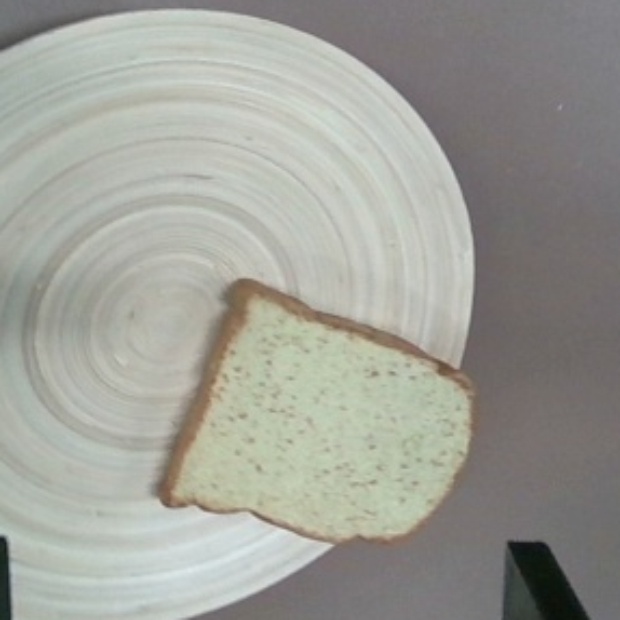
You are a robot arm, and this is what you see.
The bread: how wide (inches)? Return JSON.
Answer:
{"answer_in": 5.6}
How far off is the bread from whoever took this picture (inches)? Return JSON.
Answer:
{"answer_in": 16.2}
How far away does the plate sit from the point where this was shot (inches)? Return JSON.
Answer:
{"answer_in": 14.2}
